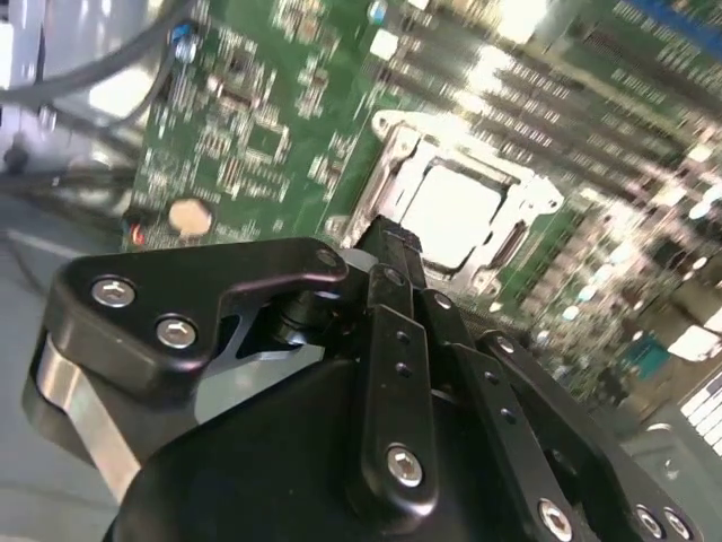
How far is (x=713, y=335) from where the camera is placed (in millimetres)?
232

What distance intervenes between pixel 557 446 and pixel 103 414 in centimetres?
9.2

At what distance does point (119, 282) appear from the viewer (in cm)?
7.5

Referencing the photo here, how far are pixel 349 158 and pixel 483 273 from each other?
94 mm

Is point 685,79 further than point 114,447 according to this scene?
Yes

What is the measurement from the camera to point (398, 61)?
0.19 m

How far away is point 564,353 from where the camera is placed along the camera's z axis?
0.905 feet

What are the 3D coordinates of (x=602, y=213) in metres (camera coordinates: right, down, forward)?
(0.126, -0.028, 0.229)

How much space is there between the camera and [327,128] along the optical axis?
0.674 feet

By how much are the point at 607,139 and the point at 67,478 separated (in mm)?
256

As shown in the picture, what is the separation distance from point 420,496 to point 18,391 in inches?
6.49

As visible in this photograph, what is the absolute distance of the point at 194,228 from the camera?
22.4 cm

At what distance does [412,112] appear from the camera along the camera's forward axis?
202 mm

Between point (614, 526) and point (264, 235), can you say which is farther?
point (264, 235)

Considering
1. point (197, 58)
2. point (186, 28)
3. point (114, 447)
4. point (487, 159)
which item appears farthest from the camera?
point (487, 159)

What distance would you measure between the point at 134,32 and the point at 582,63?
0.20 metres

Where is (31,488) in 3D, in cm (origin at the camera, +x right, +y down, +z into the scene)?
(-10.1, 6.8, 13.6)

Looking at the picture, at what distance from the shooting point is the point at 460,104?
0.20m

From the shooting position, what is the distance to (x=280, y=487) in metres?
0.06

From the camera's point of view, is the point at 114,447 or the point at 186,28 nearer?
the point at 114,447

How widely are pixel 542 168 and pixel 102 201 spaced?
0.748 ft

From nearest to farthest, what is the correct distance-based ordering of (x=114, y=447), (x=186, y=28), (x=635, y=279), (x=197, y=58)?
(x=114, y=447), (x=186, y=28), (x=197, y=58), (x=635, y=279)

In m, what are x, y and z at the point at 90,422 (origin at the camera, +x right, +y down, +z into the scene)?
(-0.042, 0.024, 0.070)
